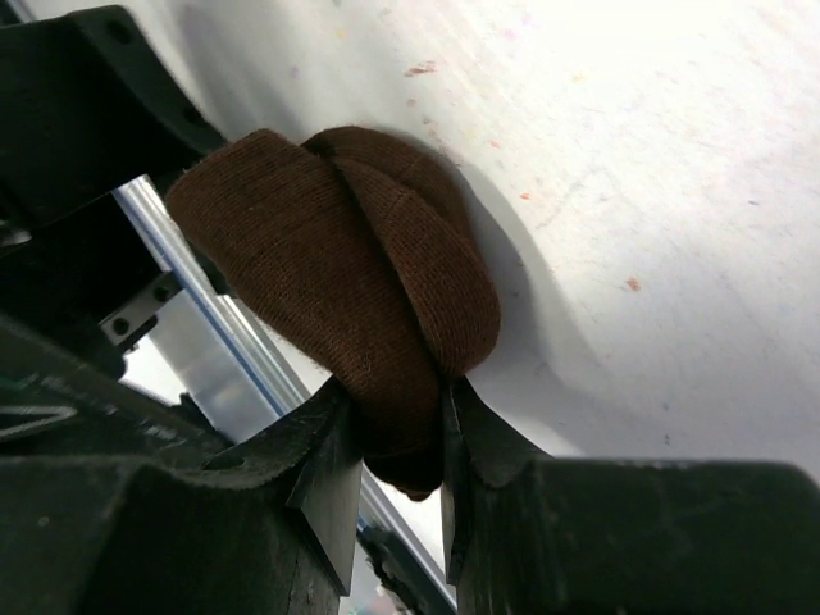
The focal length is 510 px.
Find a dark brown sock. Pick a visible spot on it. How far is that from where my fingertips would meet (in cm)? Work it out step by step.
Where the fingertips would meet: at (402, 367), depth: about 14.9 cm
Dark brown sock: at (340, 236), depth: about 11.2 cm
Forward = object depth - fingertip depth = 11.2 - 14.9 = -3.7 cm
Right of the fingertips: about -1.2 cm
Down from the fingertips: about -3.4 cm
Total distance = sqrt(forward^2 + right^2 + down^2) = sqrt((-3.7)^2 + (-1.2)^2 + (-3.4)^2) = 5.2 cm
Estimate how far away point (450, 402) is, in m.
0.11
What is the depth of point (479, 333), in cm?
11.5
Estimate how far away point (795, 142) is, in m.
0.07
